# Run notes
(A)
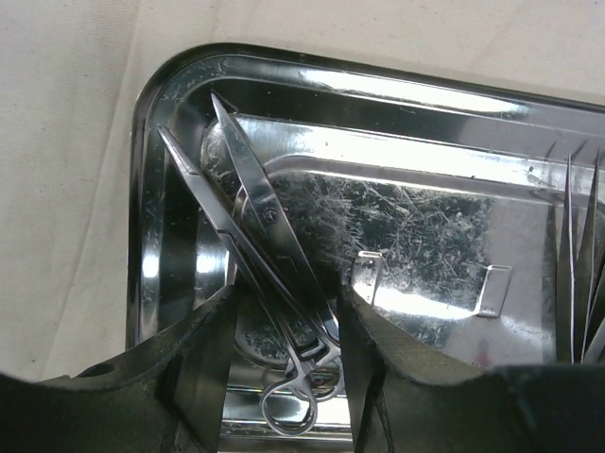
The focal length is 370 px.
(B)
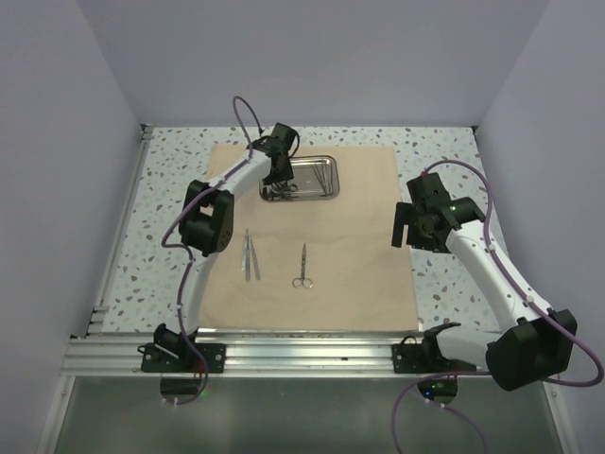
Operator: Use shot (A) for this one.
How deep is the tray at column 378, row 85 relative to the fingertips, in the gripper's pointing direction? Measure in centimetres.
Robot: 4.9cm
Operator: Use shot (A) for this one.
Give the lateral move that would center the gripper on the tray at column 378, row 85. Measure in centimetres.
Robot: Right: 3.4cm
